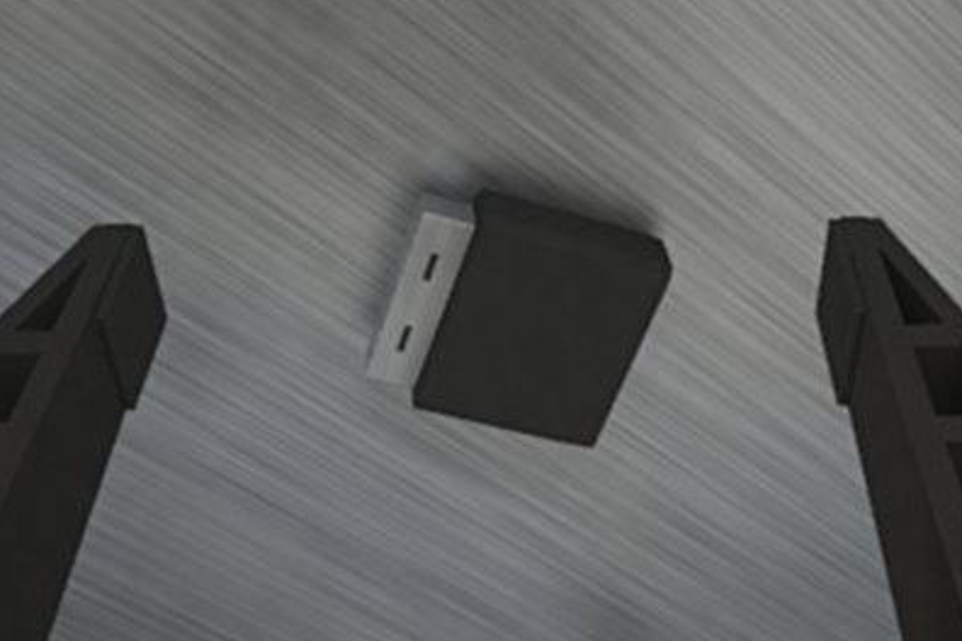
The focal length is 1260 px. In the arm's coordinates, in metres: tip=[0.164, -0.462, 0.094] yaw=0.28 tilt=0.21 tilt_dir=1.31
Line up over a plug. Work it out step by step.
Plug: pixel (518, 314)
Where the gripper would land: (469, 115)
Gap right in the image ≈ 0.006 m
Gap up in the image ≈ -0.030 m
Image right, in the arm's axes = (cos(yaw), sin(yaw)) = (cos(0.28), sin(0.28)) = (0.961, 0.276)
Image up, in the arm's axes = (-sin(yaw), cos(yaw)) = (-0.276, 0.961)
Move = gap right * image right + gap up * image up = 0.006 * (0.961, 0.276) + (-0.030) * (-0.276, 0.961) = (0.014, -0.027) m
New position = tip + move = (0.164, -0.462) + (0.014, -0.027) = (0.178, -0.489) m
Length of the move = sqrt(0.014^2 + (-0.027)^2) = 0.030 m
Lined up before moving (within 0.02 m)? 0.030 >= 0.02, so no
